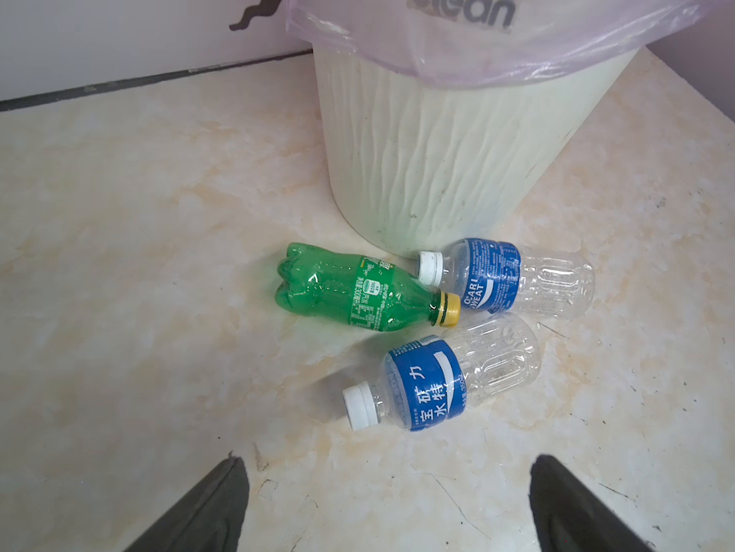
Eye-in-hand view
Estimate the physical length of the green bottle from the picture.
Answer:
6.2 inches
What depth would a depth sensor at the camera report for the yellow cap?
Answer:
11.7 inches
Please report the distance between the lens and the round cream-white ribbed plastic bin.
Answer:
9.1 inches
